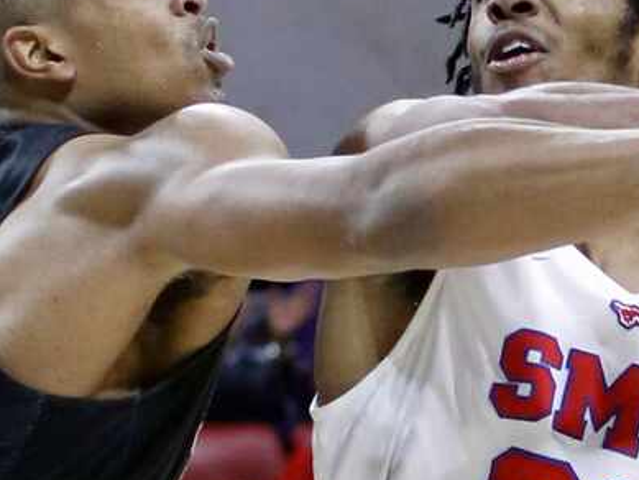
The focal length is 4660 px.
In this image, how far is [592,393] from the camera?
6959mm

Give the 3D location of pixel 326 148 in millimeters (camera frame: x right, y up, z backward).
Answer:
(26, 362, -18486)

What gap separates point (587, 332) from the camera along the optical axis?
7.05m

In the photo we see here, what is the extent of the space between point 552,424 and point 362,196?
1.26m

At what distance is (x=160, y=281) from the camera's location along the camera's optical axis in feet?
19.9

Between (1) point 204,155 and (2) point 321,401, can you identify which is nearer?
(1) point 204,155

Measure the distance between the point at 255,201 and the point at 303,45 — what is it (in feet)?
42.3

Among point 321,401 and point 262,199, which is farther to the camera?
point 321,401

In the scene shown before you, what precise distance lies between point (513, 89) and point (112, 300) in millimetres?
1388

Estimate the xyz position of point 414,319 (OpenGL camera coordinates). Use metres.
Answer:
(0.14, -0.12, -7.01)

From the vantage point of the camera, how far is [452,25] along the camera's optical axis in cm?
872

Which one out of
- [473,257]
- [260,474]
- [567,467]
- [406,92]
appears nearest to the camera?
[473,257]

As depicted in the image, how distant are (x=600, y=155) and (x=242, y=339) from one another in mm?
10002

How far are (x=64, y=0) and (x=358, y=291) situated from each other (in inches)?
28.9

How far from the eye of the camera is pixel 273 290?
1558 centimetres

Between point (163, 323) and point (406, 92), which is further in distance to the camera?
point (406, 92)

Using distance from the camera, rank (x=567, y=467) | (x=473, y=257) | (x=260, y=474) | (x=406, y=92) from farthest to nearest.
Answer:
(x=406, y=92) → (x=260, y=474) → (x=567, y=467) → (x=473, y=257)

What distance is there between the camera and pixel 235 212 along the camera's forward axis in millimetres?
5807

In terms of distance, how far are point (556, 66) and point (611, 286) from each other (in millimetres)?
434

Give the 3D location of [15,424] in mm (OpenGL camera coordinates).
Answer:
(-397, -241, -6093)

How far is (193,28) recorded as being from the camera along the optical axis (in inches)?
263

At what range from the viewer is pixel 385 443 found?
6964 mm

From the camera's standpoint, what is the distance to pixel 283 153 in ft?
20.2
